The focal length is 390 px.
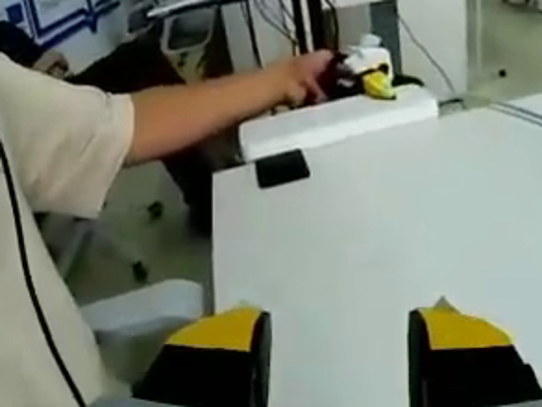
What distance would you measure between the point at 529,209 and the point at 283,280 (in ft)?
0.642

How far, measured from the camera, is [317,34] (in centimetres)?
83.3

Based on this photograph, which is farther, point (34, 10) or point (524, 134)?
point (34, 10)

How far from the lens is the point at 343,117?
15.95 inches

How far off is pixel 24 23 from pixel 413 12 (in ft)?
6.856

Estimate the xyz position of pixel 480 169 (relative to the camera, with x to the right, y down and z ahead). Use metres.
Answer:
(0.184, -0.026, 0.310)

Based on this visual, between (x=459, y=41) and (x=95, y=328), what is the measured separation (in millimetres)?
1919

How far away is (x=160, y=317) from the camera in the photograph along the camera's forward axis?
1.260 feet

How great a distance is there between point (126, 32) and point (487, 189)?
4.056 meters

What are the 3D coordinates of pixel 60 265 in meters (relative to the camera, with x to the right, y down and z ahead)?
(-0.895, 0.291, 1.472)

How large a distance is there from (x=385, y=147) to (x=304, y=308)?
197 millimetres

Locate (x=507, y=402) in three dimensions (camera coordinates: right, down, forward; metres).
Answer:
(0.048, 0.046, 0.065)

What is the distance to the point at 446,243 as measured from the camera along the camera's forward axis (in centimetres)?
25.7

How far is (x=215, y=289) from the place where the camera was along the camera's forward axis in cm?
27.1

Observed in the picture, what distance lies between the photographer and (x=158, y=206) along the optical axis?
1.670m

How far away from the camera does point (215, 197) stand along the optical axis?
0.359m

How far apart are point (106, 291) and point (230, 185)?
1.195 m

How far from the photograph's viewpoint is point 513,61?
214.8 centimetres

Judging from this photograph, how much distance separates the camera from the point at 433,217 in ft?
0.918

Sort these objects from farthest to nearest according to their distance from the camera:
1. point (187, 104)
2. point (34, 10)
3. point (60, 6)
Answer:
point (60, 6)
point (34, 10)
point (187, 104)

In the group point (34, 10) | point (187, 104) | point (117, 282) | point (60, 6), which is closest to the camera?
point (187, 104)

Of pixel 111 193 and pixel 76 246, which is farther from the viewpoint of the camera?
pixel 111 193

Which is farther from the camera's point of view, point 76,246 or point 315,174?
point 76,246
